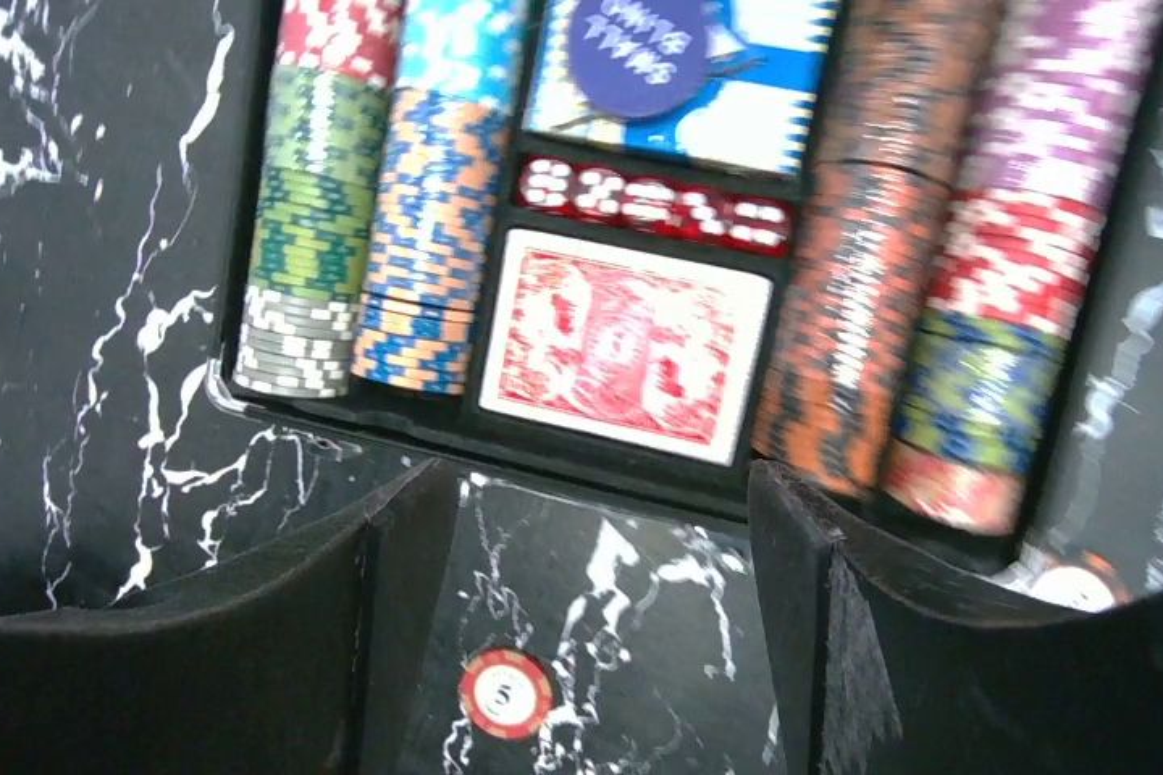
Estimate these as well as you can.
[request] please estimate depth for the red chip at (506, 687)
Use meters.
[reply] 0.295 m
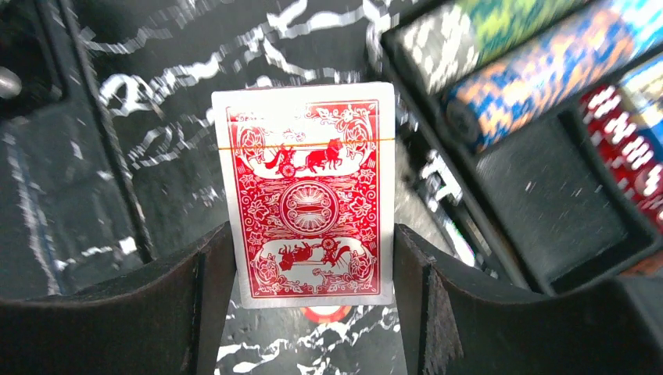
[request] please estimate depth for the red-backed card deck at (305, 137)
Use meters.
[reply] 0.123 m
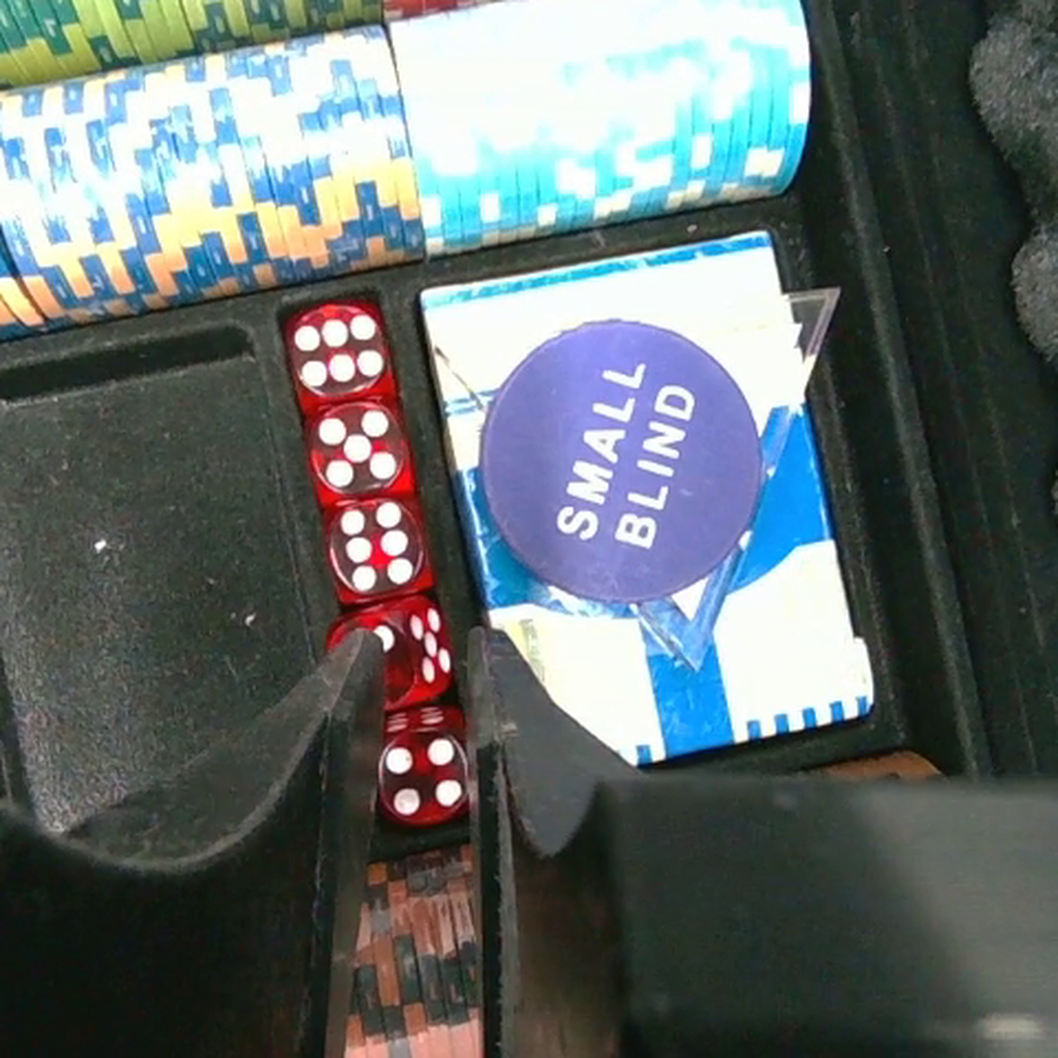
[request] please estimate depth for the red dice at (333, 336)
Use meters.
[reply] 0.169 m
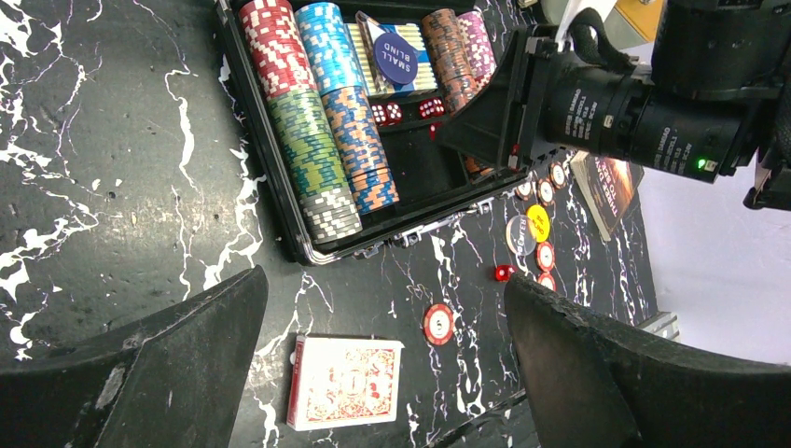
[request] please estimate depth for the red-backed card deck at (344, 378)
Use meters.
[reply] 0.313 m
